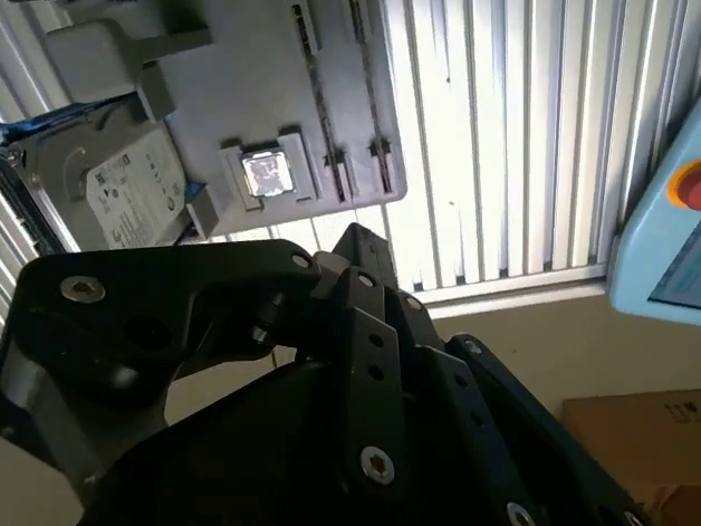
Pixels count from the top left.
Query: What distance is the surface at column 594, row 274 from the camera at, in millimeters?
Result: 408 mm.
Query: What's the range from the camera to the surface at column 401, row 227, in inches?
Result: 15.2 in.
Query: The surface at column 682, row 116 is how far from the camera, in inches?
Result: 13.2 in.
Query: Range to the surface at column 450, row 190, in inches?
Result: 14.5 in.
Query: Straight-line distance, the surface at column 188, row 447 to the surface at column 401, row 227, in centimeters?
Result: 33.7 cm.
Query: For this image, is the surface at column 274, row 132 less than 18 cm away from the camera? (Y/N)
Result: N.
